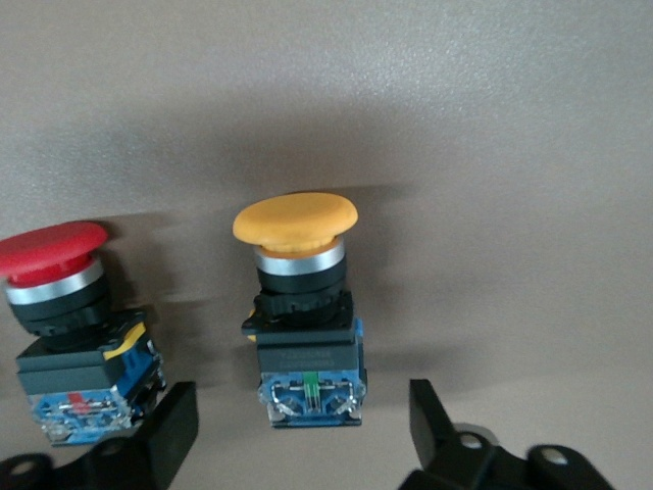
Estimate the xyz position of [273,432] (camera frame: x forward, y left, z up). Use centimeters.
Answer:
(17.8, 2.5, -8.4)

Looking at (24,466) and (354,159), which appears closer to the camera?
(24,466)

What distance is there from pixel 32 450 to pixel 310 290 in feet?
0.552

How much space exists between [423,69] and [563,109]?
5.0 centimetres

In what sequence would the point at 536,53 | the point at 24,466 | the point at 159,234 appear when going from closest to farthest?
the point at 24,466, the point at 536,53, the point at 159,234

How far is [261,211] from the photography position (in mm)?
128

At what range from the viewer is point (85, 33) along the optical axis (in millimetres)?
129

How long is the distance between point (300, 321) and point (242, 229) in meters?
0.037

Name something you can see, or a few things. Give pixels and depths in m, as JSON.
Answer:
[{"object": "yellow button", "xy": [300, 305], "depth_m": 0.127}]

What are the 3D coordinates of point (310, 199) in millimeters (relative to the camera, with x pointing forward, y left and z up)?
(135, 6, 16)

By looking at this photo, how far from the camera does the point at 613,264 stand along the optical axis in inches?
5.85

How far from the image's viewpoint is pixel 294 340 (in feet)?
0.436

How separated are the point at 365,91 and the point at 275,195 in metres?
0.048

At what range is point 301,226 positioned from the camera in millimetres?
118

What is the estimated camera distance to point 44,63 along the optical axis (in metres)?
0.132

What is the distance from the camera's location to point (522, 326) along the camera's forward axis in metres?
0.158

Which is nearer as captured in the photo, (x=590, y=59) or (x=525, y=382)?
(x=590, y=59)

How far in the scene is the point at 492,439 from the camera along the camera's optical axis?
10.8 cm
